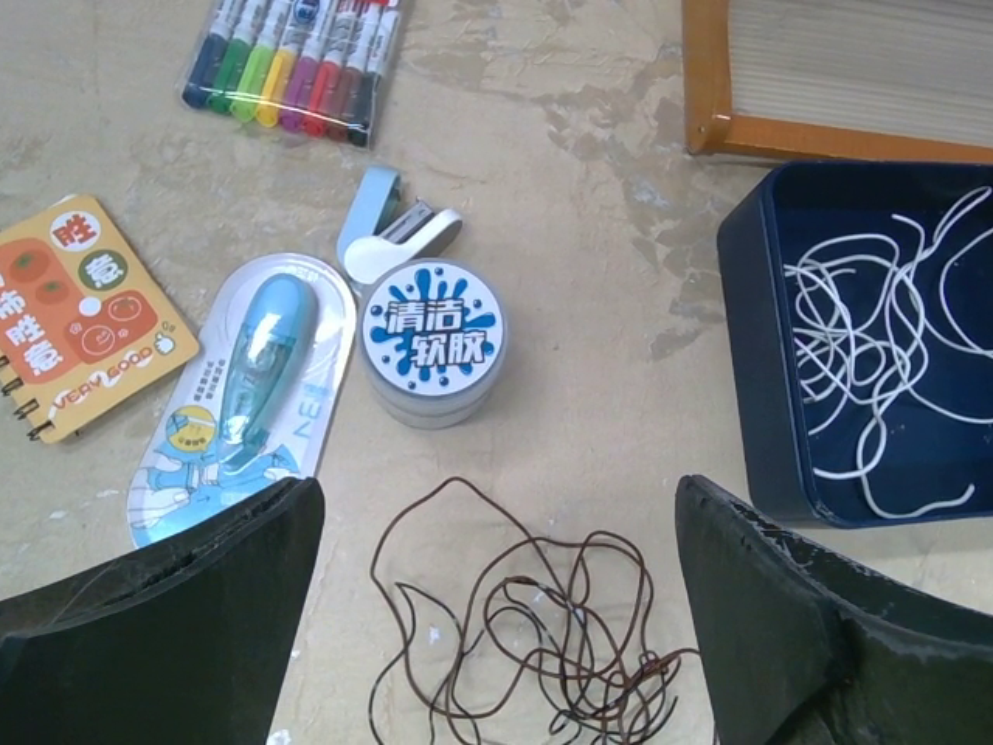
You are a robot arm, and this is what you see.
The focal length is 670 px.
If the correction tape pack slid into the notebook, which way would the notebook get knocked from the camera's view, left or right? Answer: left
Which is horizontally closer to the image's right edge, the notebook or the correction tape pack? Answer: the correction tape pack
